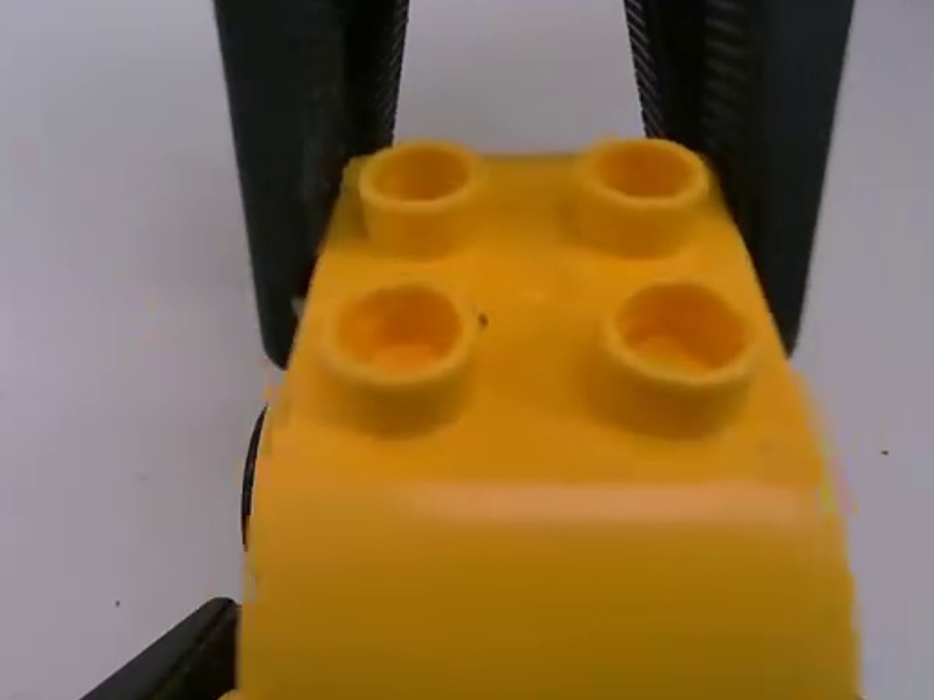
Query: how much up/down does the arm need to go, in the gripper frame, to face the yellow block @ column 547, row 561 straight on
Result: You need 1.8 inches up.
